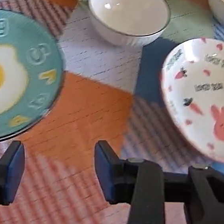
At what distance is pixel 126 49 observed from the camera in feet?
1.454

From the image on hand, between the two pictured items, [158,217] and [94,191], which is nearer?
[158,217]

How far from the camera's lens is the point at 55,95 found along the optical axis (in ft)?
1.099

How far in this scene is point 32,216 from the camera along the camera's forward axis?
31.6 cm

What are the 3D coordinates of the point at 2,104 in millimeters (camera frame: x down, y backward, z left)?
(-8, -342, 131)

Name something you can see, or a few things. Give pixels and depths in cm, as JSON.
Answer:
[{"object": "carrot plate", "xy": [222, 100], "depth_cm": 43.3}, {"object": "patterned cloth", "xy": [77, 111], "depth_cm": 38.4}]

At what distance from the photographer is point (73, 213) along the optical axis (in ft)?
1.077

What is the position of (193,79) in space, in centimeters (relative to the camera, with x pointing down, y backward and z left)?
(-4.6, -43.2, -12.3)

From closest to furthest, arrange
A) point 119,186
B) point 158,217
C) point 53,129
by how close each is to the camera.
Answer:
point 158,217, point 119,186, point 53,129

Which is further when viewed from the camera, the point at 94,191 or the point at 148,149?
the point at 148,149

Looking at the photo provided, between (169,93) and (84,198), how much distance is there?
0.178 metres

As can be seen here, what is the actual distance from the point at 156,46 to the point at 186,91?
0.090 metres

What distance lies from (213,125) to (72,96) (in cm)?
20.4

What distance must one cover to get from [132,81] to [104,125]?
3.17 inches

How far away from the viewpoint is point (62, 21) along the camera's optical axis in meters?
0.444

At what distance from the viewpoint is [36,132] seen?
360 mm

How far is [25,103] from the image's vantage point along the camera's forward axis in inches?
13.62

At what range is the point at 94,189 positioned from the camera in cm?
34.6
